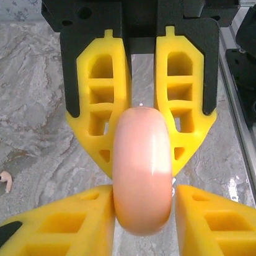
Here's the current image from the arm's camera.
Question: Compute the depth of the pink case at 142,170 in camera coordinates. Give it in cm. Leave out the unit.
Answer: 7.0

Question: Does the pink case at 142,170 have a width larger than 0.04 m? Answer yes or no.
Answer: no

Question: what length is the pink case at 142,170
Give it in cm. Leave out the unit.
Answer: 4.1

